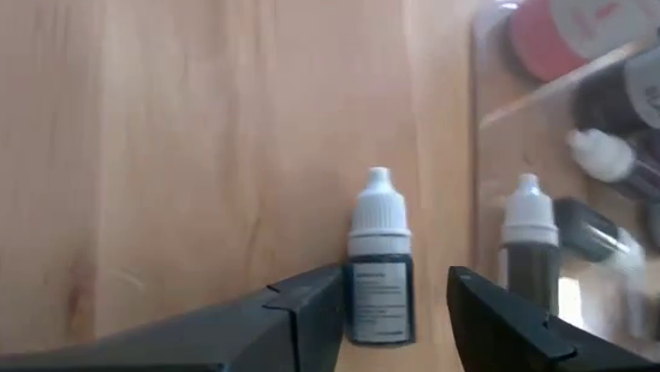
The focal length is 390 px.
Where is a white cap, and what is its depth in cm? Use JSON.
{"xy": [379, 235], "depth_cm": 10.1}
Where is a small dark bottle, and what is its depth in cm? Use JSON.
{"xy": [529, 254], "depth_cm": 11.6}
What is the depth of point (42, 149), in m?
0.08
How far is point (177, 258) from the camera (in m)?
0.09
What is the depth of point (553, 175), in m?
0.16
